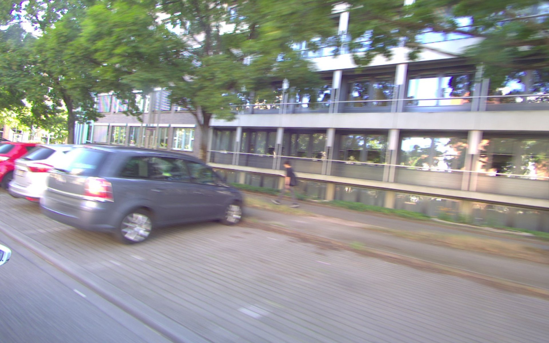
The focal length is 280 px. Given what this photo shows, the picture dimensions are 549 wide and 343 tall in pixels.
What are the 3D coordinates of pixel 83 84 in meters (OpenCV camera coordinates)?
(-6.65, -3.17, 9.77)

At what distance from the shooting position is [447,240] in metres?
7.13

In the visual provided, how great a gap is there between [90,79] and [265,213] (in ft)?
25.9

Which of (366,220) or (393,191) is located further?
(393,191)

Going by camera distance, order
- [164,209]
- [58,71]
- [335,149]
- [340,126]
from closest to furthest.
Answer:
1. [164,209]
2. [58,71]
3. [340,126]
4. [335,149]

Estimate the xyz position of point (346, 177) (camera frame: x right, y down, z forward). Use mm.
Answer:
(4600, -134, 18266)

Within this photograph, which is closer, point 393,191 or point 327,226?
point 327,226

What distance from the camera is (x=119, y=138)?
32.7 m

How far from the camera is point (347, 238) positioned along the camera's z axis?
6.64m

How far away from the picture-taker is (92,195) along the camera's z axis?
4.28 meters

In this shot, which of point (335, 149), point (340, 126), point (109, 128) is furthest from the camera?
point (109, 128)

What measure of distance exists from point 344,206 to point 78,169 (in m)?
10.2

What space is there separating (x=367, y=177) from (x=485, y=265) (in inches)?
486

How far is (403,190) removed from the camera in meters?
15.3

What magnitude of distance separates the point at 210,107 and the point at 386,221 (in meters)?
7.12

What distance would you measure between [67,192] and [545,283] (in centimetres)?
790

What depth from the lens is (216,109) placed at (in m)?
8.82

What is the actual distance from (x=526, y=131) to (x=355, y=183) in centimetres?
807

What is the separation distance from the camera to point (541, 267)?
5627 mm

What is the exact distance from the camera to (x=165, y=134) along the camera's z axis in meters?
28.2

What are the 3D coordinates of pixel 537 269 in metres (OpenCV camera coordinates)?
(5.15, 1.70, 5.55)

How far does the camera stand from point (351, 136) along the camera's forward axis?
18.3 meters

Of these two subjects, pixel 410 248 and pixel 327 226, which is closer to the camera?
pixel 410 248
